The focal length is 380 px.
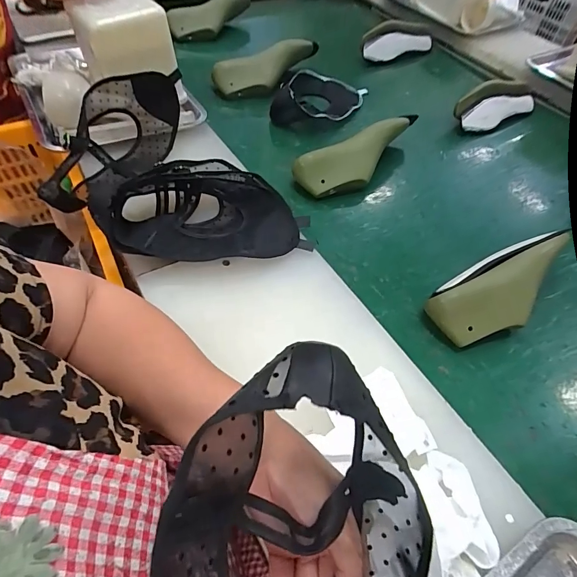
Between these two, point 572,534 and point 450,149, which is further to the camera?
point 450,149

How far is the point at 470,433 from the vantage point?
16.50 inches

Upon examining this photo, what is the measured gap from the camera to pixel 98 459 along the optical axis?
22.6 cm

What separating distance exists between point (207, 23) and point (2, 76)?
59.2 centimetres

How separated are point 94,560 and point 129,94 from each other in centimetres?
63.8

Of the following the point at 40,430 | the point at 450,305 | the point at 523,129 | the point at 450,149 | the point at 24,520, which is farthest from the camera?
the point at 523,129

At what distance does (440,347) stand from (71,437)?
1.541 ft

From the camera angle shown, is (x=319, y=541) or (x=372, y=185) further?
(x=372, y=185)

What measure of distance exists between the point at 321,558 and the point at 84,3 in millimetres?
855

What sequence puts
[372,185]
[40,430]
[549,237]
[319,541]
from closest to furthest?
[40,430] → [319,541] → [549,237] → [372,185]

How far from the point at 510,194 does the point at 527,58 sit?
60.5 cm

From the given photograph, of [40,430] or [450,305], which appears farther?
[450,305]

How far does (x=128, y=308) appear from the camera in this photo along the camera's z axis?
1.092 ft

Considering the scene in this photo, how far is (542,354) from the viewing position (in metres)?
0.547

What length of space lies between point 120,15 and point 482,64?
976 millimetres

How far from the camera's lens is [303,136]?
85.9cm

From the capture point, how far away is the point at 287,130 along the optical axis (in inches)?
34.40

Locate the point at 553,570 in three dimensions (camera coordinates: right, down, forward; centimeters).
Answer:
(23.8, 25.4, 34.5)

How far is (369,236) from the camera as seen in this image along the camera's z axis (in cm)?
66.5

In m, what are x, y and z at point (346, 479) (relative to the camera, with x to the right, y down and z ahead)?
(0.039, 0.130, 0.260)

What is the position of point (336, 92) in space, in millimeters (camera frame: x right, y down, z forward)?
(122, -495, 968)

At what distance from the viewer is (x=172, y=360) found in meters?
0.311

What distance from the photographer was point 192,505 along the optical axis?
0.182 m
